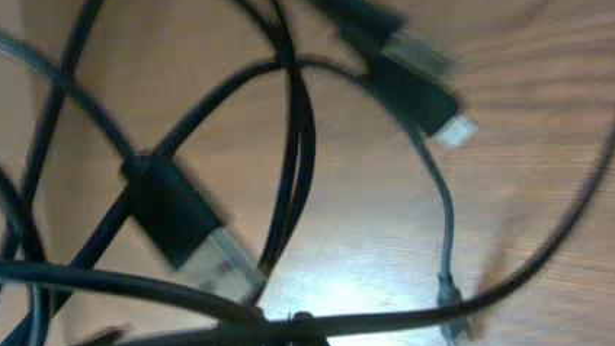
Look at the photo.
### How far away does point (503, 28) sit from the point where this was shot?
around 220 mm

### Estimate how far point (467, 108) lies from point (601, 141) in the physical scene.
around 60 mm

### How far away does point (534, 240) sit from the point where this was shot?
around 224 mm

